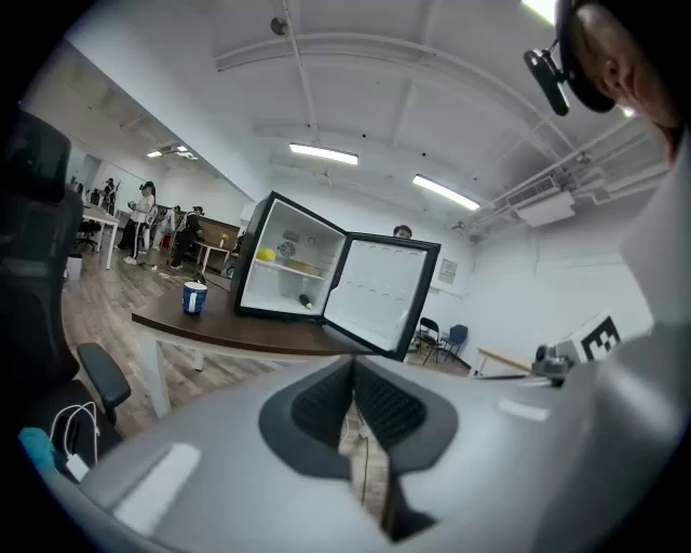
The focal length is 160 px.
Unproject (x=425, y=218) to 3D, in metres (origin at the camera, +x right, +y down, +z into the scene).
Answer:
(2.010, -1.502, 3.929)

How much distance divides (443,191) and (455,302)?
9.344ft

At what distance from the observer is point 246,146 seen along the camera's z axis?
2.614 m

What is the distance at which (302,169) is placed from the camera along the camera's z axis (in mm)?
3576

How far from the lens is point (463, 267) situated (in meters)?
3.860

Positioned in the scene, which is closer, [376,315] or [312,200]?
[376,315]

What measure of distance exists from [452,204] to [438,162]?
123.6 centimetres

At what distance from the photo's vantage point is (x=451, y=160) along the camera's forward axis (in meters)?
2.256

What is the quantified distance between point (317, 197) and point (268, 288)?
3.760 m

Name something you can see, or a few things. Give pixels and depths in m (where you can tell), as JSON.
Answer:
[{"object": "clear container", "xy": [301, 266]}, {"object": "dark brown table", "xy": [249, 331], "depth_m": 0.489}]

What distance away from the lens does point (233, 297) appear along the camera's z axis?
575 millimetres

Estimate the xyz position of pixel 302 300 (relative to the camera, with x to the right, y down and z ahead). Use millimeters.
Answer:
(-250, 135, 851)

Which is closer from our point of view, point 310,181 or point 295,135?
point 295,135

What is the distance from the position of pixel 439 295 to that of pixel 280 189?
198.42 inches

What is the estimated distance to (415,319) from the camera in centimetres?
55.2

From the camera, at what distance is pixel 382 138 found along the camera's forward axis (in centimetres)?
234.2

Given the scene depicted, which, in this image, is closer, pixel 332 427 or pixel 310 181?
pixel 332 427

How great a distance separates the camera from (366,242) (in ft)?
2.425
